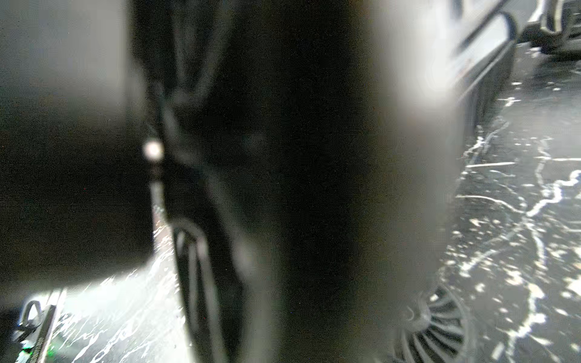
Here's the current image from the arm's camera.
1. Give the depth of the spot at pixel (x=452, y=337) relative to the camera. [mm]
117
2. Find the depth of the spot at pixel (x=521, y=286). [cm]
11.7
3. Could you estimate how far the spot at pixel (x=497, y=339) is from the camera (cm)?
10.9
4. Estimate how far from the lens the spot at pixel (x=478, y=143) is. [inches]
7.5
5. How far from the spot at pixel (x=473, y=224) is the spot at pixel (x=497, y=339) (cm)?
6.9
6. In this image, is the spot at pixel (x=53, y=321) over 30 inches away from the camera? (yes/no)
No.
